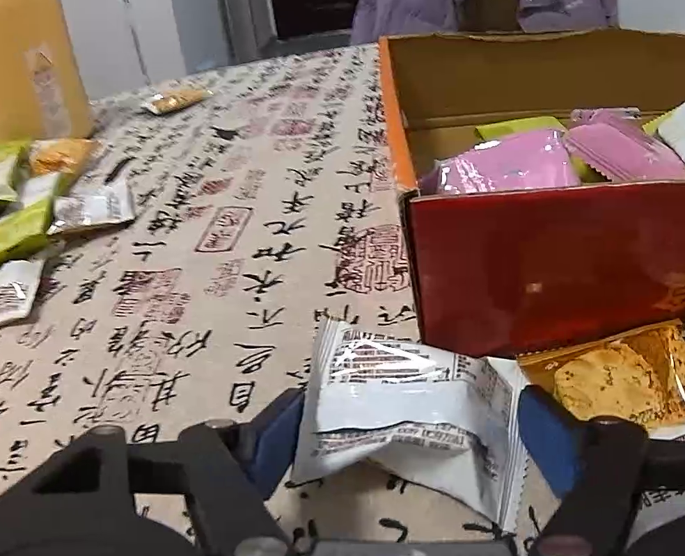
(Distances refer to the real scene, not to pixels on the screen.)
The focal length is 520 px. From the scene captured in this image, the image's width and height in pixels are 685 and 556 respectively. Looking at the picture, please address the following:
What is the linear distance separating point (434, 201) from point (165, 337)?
141 millimetres

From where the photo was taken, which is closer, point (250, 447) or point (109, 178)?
point (250, 447)

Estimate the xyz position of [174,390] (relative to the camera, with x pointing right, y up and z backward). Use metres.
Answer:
(-0.068, -0.044, -0.196)

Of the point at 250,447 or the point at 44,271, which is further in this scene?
the point at 44,271

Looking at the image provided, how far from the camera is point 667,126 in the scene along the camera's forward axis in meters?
0.252

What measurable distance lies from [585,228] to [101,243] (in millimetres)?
281

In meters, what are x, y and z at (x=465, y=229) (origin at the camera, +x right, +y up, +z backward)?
(0.035, 0.014, -0.144)

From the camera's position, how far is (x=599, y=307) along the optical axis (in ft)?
0.532

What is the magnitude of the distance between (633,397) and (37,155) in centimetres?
48.5

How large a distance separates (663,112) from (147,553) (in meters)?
0.420

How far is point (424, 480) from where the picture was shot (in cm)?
14.3

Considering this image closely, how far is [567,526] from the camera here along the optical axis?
61 millimetres

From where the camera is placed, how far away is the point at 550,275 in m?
0.154

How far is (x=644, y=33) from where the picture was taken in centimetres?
29.7

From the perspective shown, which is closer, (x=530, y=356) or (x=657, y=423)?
(x=657, y=423)

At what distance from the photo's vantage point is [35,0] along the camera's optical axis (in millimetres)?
397

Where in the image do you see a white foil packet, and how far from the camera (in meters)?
[413, 414], 0.144 meters

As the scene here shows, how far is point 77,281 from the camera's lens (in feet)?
0.900
